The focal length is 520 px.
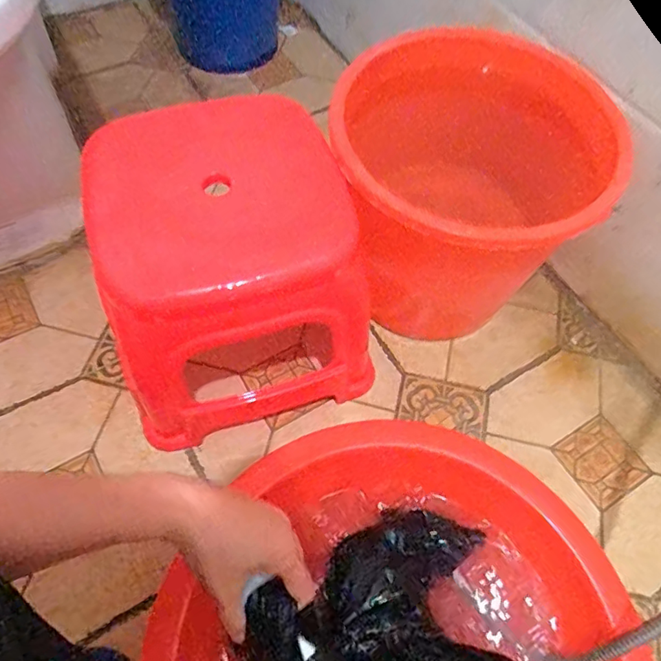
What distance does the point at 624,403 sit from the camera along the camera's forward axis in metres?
0.704

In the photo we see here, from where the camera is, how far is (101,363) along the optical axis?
696 mm

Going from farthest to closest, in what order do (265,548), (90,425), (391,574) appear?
1. (90,425)
2. (391,574)
3. (265,548)

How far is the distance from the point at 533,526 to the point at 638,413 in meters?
0.272

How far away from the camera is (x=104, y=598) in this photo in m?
0.571

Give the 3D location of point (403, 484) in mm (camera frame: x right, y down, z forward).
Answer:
(81, 171, 575)

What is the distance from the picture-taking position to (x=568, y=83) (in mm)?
629

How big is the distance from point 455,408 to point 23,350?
0.594 m

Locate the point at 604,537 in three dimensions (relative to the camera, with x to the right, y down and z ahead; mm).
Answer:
(333, 251, 628)

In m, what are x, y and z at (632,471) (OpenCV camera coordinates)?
(0.388, 0.181, 0.664)

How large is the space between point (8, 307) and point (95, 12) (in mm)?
602

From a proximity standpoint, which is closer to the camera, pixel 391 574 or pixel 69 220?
pixel 391 574

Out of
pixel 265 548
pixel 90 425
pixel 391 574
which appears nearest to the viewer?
pixel 265 548

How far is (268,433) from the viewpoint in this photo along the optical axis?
0.675 m

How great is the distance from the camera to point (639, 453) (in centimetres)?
67.3

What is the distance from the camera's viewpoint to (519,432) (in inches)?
26.90

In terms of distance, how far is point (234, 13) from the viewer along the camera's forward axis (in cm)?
100.9

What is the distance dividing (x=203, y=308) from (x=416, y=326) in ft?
1.214

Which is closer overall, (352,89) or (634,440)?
(352,89)

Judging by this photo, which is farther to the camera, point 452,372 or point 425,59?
point 452,372

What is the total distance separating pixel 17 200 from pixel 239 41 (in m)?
0.585

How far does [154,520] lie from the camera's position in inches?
14.11

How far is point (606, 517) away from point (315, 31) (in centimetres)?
100.0
